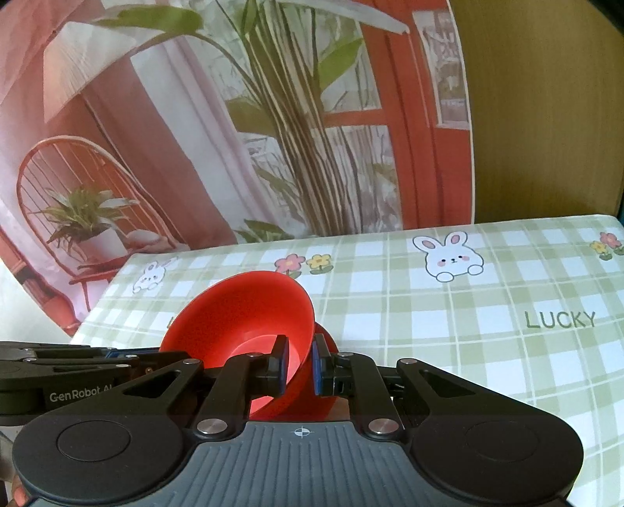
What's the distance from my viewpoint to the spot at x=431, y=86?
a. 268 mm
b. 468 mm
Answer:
a
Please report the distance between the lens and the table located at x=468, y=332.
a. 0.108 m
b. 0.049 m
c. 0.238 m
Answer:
c
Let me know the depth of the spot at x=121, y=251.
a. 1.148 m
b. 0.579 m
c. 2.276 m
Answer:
b
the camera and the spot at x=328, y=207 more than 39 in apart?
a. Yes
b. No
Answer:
b
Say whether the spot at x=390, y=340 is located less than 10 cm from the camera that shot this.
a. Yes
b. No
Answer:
b
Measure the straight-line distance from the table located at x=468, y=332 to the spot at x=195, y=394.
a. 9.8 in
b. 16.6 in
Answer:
a
